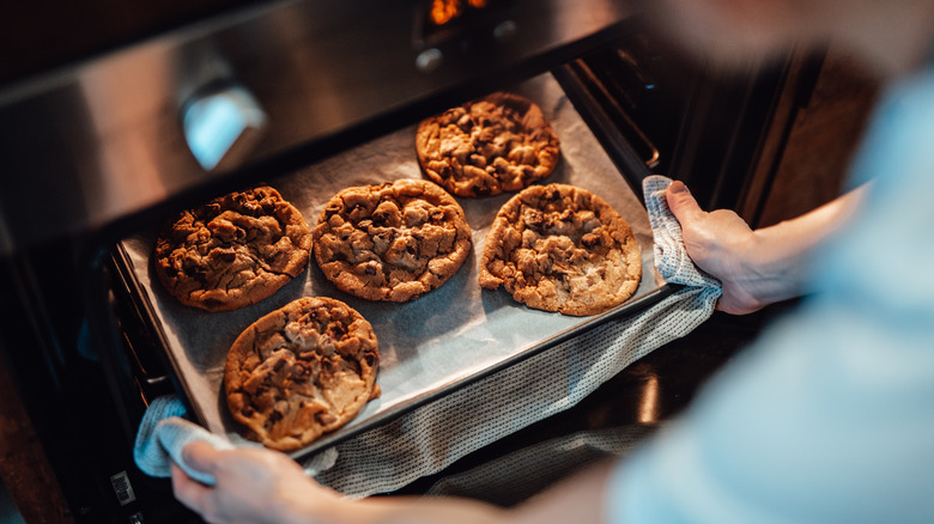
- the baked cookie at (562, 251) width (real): 0.126 m.
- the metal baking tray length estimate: 0.383 m.
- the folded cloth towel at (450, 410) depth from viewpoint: 0.895 m.
